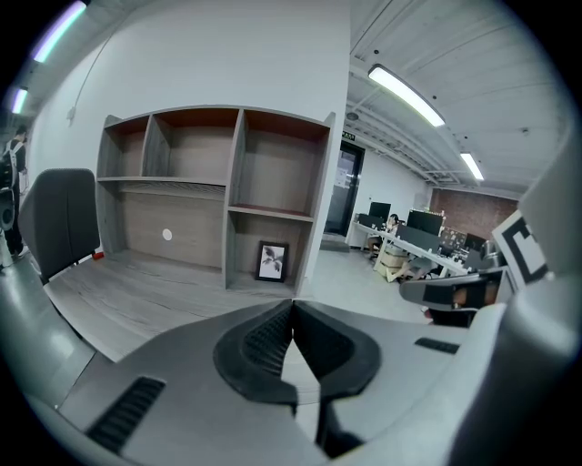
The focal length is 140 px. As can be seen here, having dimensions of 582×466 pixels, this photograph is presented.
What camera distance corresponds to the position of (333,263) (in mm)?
2566

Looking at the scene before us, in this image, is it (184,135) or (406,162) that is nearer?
(184,135)

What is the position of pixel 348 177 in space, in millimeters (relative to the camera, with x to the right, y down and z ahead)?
(1512, -1422, 3205)

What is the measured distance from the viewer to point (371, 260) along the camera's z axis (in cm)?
292.8

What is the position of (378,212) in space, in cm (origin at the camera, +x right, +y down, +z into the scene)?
(195.5, -44.2, 268.5)

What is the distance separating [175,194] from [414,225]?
2.771 m

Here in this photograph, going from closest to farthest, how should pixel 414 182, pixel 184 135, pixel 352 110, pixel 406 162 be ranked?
pixel 184 135 → pixel 352 110 → pixel 406 162 → pixel 414 182

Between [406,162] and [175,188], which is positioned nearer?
[175,188]

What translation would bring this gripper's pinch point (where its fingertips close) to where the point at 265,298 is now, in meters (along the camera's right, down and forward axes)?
(-0.085, 0.165, 0.312)

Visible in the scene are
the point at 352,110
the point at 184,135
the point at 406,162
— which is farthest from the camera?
the point at 406,162

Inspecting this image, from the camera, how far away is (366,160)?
300.9 cm

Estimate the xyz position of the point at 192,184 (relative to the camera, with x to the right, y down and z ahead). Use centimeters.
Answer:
(-34.6, -17.3, 41.5)

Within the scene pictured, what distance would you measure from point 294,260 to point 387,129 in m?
3.194

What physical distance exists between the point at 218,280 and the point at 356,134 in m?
3.661

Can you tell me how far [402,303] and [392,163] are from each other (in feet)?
11.588

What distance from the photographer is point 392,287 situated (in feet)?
6.235

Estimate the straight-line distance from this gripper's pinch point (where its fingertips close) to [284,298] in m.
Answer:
0.376

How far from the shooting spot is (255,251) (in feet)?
1.760

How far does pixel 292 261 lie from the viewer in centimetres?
57.1

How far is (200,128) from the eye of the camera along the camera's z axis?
37.5 centimetres

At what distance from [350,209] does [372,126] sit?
2.001 m

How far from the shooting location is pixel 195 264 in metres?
0.509

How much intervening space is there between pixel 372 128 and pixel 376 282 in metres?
3.050

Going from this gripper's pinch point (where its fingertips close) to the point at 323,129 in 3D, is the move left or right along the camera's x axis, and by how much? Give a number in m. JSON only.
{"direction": "right", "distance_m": 0.092}

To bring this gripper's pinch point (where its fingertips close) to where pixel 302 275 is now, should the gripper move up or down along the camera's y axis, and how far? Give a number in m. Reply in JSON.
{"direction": "down", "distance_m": 0.089}

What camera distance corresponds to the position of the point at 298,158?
45.8 centimetres

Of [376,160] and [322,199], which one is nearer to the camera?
[322,199]
